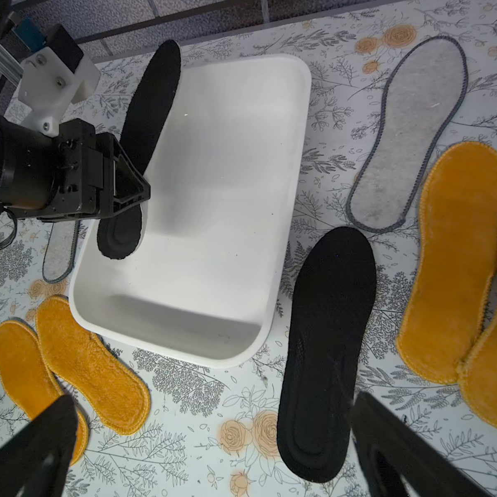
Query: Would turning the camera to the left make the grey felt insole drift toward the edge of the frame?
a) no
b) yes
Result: b
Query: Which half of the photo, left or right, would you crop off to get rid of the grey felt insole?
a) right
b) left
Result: a
